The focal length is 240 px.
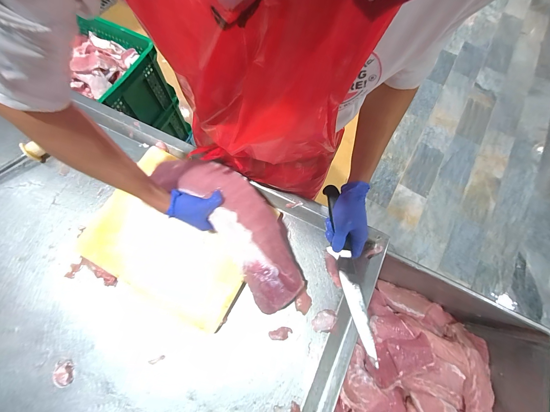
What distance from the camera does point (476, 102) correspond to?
6.214 ft

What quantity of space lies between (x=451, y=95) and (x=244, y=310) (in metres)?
2.34

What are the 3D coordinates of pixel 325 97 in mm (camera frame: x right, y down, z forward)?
(42, -91, 198)

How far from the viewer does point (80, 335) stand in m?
0.51

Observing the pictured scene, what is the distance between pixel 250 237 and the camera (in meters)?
0.47

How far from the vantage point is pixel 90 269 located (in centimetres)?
54.6

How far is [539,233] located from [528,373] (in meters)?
1.36

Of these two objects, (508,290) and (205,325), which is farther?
(508,290)

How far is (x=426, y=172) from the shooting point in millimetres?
1642

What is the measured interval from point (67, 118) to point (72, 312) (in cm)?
43.3

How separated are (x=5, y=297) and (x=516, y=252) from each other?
7.724 ft

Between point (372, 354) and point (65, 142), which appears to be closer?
point (65, 142)

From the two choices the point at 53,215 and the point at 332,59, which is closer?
the point at 332,59

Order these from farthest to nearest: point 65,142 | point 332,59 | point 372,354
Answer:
point 372,354
point 65,142
point 332,59

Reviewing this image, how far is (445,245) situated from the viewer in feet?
4.88

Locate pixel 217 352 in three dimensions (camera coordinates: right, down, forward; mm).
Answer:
(-120, 307, 499)

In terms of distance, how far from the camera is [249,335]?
512 mm

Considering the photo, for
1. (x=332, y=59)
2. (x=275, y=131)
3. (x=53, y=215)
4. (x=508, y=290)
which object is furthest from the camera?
(x=508, y=290)

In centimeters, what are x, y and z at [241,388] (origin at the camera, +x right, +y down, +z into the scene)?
(-6.7, 36.8, 48.1)

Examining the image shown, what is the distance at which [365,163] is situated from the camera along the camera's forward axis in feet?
1.46

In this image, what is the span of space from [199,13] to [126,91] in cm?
88.8

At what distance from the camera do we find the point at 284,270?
471mm

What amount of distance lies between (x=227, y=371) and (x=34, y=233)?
0.56 metres
